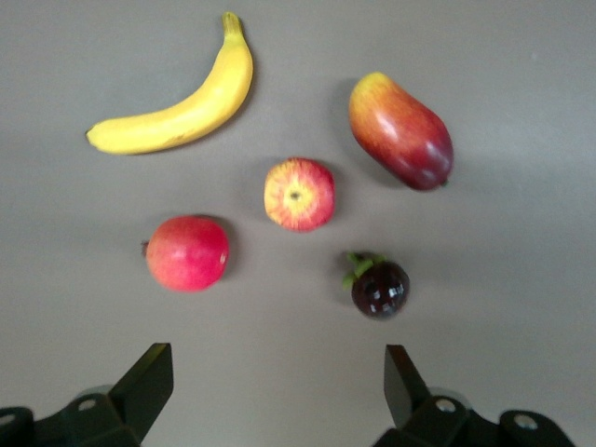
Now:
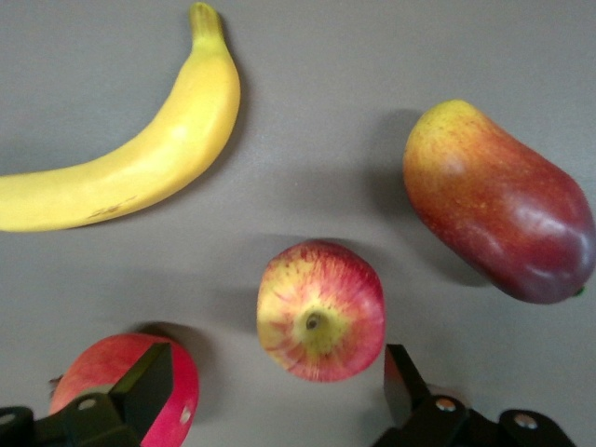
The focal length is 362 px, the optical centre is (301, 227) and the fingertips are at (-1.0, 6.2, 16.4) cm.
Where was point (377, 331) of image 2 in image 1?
[329, 200]
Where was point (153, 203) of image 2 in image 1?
[201, 136]
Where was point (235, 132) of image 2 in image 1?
[249, 92]
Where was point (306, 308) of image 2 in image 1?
[291, 187]
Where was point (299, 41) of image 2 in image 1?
[288, 35]
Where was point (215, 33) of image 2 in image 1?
[238, 31]
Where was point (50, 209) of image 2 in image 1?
[142, 137]
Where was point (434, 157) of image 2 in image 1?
[362, 105]
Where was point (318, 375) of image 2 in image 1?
[297, 226]
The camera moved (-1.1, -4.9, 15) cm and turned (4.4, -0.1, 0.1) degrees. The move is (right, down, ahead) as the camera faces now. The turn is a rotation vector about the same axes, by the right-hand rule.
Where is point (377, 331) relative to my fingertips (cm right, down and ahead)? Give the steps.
In image 1: (329, 200)
Lens distortion: small
Without the rotation = (329, 200) rotated by (-4.4, 0.1, -0.1) degrees = (330, 228)
Disparity in y = 228 - 331 = -103 px
Pixels from centre = 228 - 227 = 1 px
Depth = (focal length * move down - pixels from centre * move ahead) / disparity = (362 * (-4.9) - 1 * 15) / (-103) = (-1773.8 - 15) / (-103) = -1788.8 / (-103) = 17.4 cm
Right of the camera = (x - centre x) * depth / focal length = (377 - 301) * 17.4 / 362 = 3.7 cm
Down from the camera = (y - centre y) * depth / focal length = (331 - 227) * 17.4 / 362 = 5.0 cm
Offset = (right, down, depth) - fingertips = (3.7, 5.0, 17.4) - (-1.0, 6.2, 16.4) = (4.7, -1.2, 1.0) cm
Between the fingers? maybe
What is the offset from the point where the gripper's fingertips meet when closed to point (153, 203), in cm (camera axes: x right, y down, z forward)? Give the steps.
In image 1: (201, 136)
Lens distortion: small
Without the rotation = (201, 136) rotated by (-4.4, 0.1, -0.1) degrees = (203, 165)
Disparity in x = 203 - 153 = 50 px
Pixels from centre = 203 - 301 = -98 px
Depth = (focal length * move right - pixels from centre * move ahead) / disparity = (362 * (-1.1) - (-98) * 15) / 50 = (-398.2 - (-1470)) / 50 = 1071.8 / 50 = 21.4 cm
Right of the camera = (x - centre x) * depth / focal length = (153 - 301) * 21.4 / 362 = -8.7 cm
Down from the camera = (y - centre y) * depth / focal length = (203 - 227) * 21.4 / 362 = -1.4 cm
Offset = (right, down, depth) - fingertips = (-8.7, -1.4, 21.4) - (-1.0, 6.2, 16.4) = (-7.7, -7.6, 5.0) cm
Between the fingers? no
